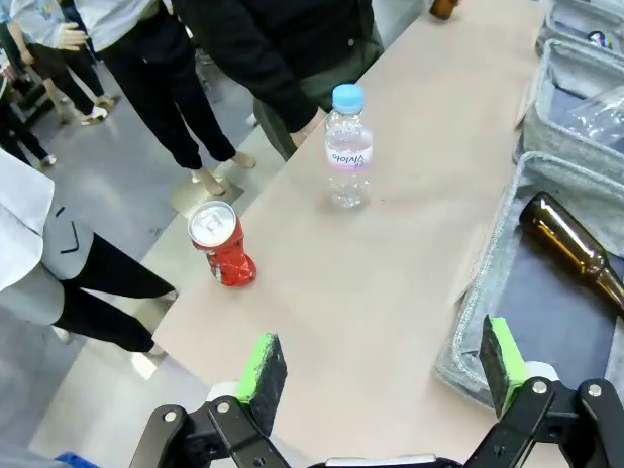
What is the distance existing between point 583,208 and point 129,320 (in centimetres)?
138.4

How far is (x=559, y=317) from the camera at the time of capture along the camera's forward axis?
1.108 feet

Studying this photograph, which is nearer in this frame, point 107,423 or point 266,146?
point 107,423

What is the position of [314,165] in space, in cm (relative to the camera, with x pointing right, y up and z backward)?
(0.4, 10.2, -54.1)

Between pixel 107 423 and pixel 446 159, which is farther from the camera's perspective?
pixel 107 423

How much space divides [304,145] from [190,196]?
140.3cm

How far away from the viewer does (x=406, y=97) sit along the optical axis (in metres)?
0.589

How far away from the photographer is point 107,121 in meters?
2.611

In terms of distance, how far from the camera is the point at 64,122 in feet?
9.470

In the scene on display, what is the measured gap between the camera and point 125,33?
967mm

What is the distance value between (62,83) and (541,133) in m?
3.220

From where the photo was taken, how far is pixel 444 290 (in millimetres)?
397

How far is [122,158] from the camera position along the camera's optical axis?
7.314 ft

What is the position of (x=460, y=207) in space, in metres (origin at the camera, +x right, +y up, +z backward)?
(0.195, 0.035, -0.452)

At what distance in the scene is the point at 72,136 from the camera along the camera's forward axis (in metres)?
2.666

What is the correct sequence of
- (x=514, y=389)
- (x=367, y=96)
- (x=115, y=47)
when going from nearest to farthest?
1. (x=514, y=389)
2. (x=367, y=96)
3. (x=115, y=47)

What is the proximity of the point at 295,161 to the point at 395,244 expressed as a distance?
8.25 inches

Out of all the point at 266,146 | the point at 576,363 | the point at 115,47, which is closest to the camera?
the point at 576,363

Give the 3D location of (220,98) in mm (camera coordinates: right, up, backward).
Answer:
(-620, 920, -2316)

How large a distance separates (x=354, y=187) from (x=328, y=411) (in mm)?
264

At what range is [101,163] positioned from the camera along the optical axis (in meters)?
2.277

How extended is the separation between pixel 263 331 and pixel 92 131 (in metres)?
2.966

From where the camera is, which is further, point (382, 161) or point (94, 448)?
point (94, 448)
